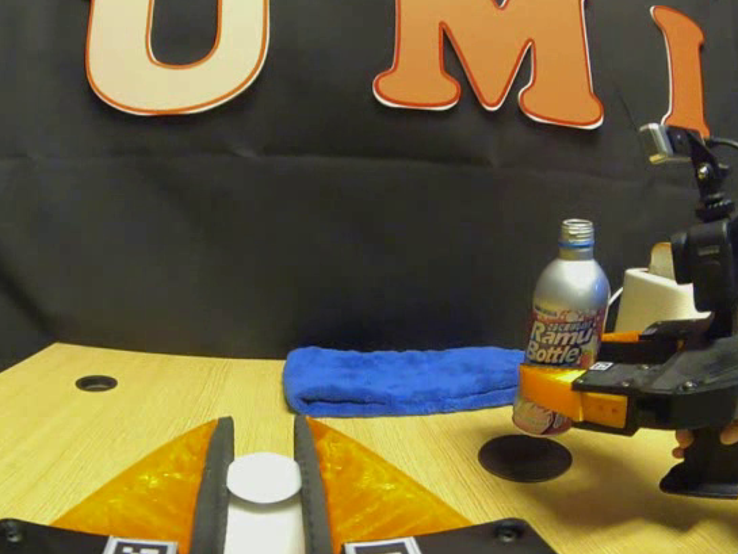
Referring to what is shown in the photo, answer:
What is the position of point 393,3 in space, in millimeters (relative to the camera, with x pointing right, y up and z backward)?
(63, 435, -508)

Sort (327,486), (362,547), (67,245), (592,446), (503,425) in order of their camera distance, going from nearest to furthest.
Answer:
(362,547) → (327,486) → (592,446) → (503,425) → (67,245)

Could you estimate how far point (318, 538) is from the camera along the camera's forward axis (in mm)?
80

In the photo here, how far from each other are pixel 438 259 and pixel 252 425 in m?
0.357

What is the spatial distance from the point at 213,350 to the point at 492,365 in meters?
0.397

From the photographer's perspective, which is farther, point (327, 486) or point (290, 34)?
point (290, 34)

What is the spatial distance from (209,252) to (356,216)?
0.212 meters

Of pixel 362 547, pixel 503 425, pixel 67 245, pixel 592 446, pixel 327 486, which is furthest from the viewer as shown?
pixel 67 245

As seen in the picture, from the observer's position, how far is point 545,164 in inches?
23.95

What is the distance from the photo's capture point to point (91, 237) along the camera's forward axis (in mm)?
522

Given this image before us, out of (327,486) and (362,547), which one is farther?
(327,486)

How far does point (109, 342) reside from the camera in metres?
0.572

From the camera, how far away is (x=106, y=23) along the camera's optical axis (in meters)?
0.448

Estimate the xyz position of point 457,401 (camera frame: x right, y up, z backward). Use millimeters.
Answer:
(110, -165, -488)

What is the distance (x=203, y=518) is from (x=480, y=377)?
0.475 metres

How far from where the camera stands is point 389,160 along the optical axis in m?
0.569

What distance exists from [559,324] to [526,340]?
0.412 meters

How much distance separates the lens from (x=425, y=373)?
0.544 metres

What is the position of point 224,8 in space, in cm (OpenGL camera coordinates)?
(-17.9, 42.6, -47.2)

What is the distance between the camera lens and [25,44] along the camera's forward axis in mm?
417

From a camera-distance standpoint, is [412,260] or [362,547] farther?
[412,260]

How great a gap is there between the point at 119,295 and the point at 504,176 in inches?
23.59

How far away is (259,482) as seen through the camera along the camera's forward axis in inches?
4.04
